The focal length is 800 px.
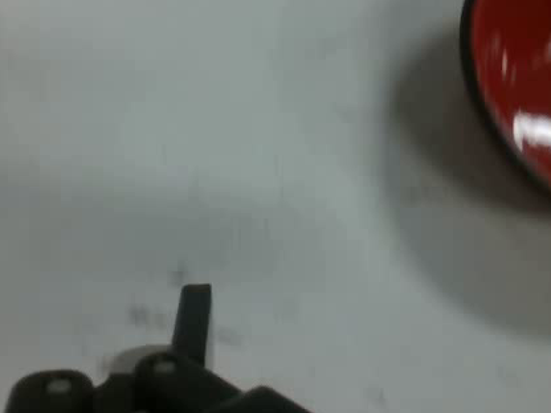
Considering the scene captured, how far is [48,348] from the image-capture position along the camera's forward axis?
275 millimetres

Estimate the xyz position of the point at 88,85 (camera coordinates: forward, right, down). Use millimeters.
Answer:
(307, -73, -47)

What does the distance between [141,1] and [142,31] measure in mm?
13

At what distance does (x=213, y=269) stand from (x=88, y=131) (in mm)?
72

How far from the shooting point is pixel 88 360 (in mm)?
275

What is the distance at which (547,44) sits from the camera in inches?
12.39

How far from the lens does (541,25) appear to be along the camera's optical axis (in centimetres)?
31.0

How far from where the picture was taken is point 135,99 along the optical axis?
1.010 feet

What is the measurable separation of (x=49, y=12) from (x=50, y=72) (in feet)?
0.087

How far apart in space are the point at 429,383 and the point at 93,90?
165 mm

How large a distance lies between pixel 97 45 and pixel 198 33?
4.0 cm

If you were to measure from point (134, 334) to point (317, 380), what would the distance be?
6.5 cm

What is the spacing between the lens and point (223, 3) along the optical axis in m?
0.325

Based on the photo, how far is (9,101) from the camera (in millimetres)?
301

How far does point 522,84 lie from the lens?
31.2 cm

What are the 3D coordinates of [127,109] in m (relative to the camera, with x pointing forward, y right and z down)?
(0.306, -0.057, -0.038)

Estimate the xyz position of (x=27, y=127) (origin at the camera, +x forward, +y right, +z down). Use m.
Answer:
(0.299, -0.093, -0.030)

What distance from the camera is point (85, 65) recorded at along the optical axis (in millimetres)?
310
